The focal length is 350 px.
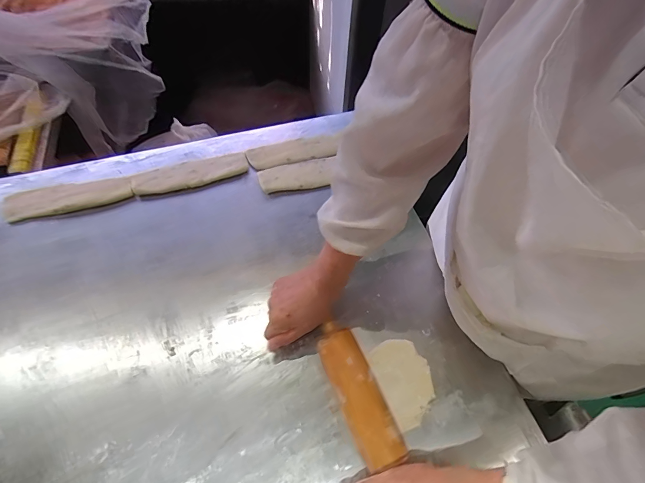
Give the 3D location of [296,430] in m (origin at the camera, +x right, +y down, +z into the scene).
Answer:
(-0.033, 0.247, 0.448)

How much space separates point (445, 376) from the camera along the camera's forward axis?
486mm

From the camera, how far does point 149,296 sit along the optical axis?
0.549 meters

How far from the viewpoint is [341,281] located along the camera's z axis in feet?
1.490

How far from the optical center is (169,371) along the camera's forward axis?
48.8cm

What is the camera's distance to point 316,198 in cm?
64.5

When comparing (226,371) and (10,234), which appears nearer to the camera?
(226,371)

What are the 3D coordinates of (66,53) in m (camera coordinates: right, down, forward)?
(-0.560, -0.412, 0.794)

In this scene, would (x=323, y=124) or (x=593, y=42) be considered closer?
(x=593, y=42)

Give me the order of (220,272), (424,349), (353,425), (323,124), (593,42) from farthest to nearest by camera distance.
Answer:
(323,124)
(220,272)
(424,349)
(353,425)
(593,42)

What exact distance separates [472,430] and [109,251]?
0.615 meters

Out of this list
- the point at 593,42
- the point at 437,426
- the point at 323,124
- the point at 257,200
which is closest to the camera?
the point at 593,42

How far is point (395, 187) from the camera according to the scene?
37.0 centimetres

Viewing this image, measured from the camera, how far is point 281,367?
48.9 centimetres

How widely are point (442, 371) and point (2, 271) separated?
0.694 m

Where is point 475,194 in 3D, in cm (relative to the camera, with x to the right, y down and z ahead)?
(11.8, -3.6, 26.6)

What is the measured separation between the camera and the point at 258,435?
1.459 feet

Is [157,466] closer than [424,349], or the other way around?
[157,466]

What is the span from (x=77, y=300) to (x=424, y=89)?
22.02 inches

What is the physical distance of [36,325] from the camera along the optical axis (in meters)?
0.513

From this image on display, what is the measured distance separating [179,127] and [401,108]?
79.4 centimetres

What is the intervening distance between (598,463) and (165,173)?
2.334 feet

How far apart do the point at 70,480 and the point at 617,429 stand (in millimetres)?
572
